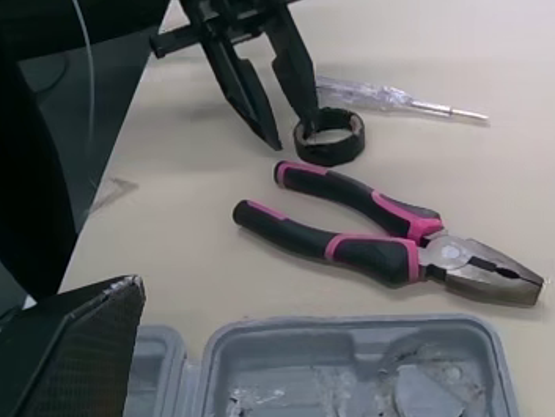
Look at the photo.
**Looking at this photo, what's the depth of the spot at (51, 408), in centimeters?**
6.6 cm

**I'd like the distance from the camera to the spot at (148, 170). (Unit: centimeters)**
37.7 cm

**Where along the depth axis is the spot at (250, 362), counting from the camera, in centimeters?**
25.9 cm

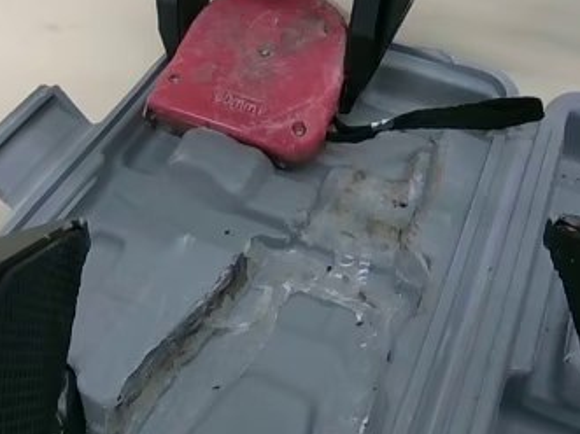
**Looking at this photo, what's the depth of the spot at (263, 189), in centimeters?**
21.0 cm

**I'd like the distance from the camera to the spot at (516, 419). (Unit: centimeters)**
16.1 cm

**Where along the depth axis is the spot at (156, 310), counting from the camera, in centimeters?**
17.7 cm

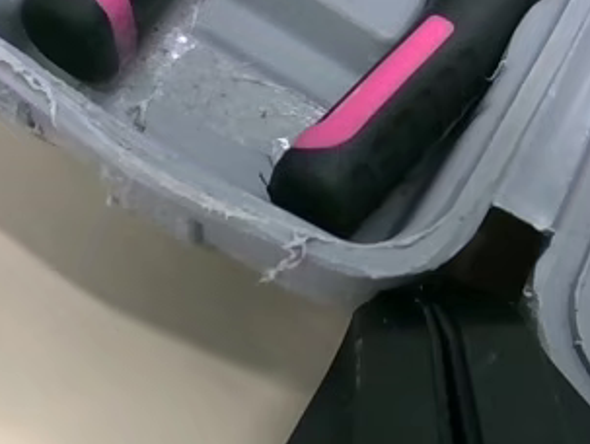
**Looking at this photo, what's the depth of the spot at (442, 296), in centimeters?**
8.0 cm

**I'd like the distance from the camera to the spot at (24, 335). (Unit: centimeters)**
9.7 cm

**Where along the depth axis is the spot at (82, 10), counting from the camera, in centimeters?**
9.1 cm

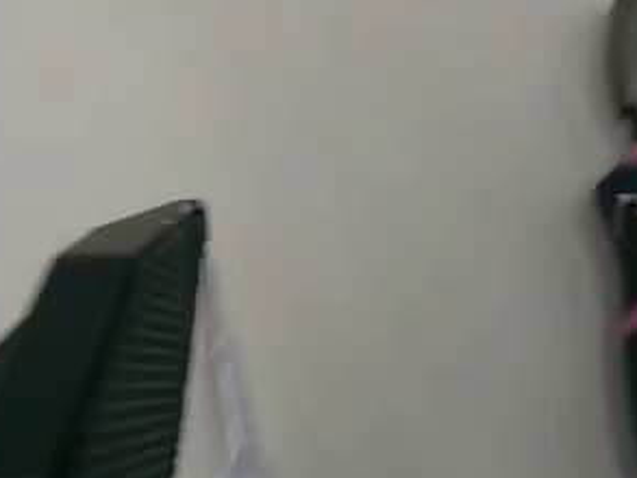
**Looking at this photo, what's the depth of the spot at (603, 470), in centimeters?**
17.5 cm

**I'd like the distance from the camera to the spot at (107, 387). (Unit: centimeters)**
6.9 cm

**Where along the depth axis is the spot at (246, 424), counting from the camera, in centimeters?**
18.1 cm

